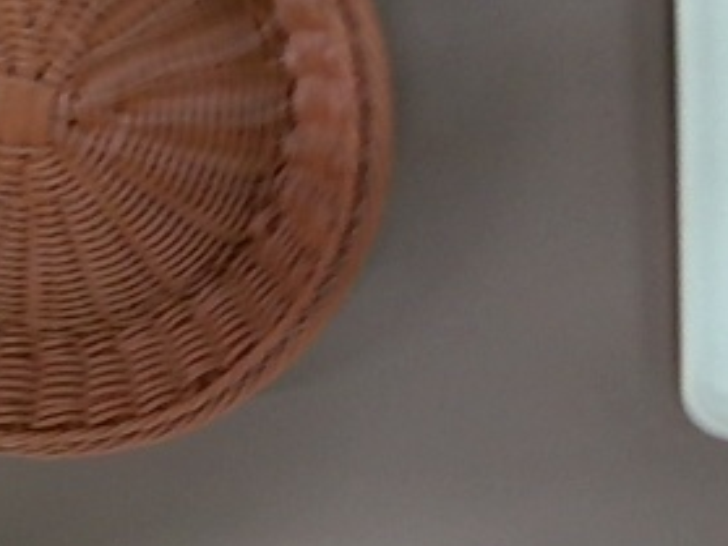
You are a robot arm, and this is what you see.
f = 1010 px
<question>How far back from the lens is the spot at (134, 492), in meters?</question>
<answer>I'd estimate 0.514 meters.</answer>
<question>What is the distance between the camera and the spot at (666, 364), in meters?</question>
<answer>The camera is 0.503 meters from the spot at (666, 364).</answer>
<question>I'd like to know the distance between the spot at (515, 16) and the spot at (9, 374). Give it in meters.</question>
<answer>It's about 0.270 meters.</answer>
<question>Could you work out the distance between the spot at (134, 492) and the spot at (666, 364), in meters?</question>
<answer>That's roughly 0.270 meters.</answer>
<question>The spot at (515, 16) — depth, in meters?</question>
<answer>It's roughly 0.425 meters from the lens.</answer>
